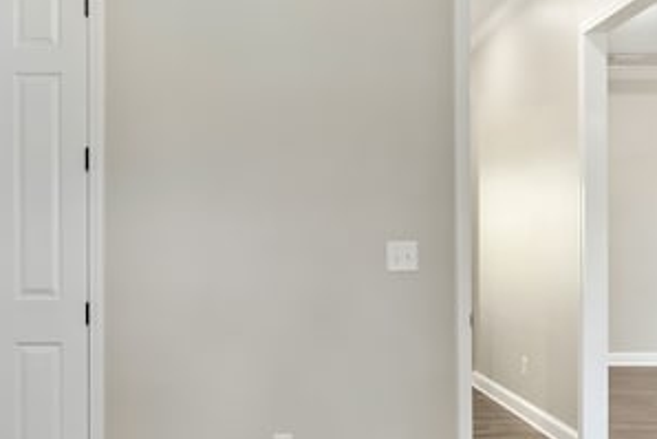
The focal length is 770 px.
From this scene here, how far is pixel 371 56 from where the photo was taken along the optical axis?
3.18 meters

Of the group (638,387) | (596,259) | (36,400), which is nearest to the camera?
(36,400)

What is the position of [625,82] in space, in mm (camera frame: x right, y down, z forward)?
(3002, -1395, 8343)

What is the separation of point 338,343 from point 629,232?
603 centimetres

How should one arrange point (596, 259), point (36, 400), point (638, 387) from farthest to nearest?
1. point (638, 387)
2. point (596, 259)
3. point (36, 400)

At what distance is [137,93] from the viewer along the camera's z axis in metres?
3.08

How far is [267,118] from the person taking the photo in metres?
3.13

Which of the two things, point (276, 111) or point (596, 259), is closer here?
point (276, 111)

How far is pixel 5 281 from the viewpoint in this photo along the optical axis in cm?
299

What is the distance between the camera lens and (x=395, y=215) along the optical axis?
317 cm

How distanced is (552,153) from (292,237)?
2.50 meters

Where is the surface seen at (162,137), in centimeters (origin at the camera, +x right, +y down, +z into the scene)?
(-68, -33, 309)

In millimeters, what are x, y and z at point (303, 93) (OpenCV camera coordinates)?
(-112, -509, 3149)

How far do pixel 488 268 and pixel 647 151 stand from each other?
10.1 ft

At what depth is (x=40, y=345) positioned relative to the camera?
3009 millimetres

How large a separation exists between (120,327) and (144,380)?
24cm

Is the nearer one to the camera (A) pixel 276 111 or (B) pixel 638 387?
(A) pixel 276 111

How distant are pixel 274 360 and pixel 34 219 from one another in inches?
44.7

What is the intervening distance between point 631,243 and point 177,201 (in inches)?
253

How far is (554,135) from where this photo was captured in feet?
16.4

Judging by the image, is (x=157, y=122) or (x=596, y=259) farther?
(x=596, y=259)

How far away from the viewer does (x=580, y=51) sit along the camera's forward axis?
15.2ft

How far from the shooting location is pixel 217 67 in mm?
3116
